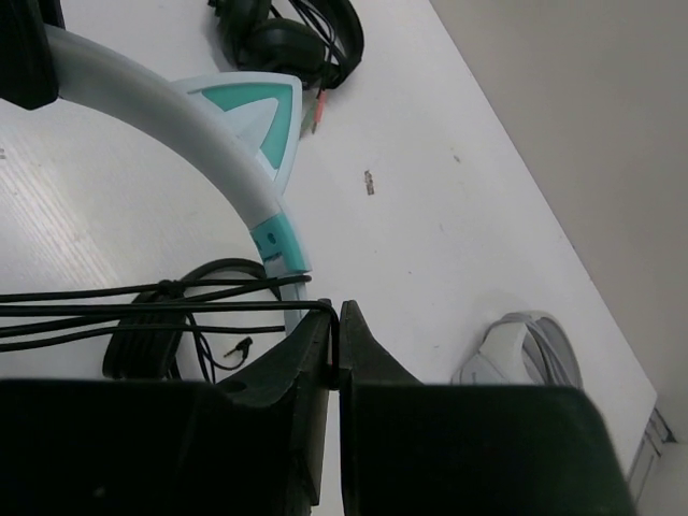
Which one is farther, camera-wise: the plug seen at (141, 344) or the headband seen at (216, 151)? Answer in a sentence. The plug is the farther one.
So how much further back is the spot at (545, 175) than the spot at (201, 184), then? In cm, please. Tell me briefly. Around 27.4 centimetres, I think.
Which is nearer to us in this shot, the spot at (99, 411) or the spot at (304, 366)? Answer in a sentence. The spot at (99, 411) is closer.
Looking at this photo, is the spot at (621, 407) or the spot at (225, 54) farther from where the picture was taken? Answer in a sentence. That would be the spot at (621, 407).
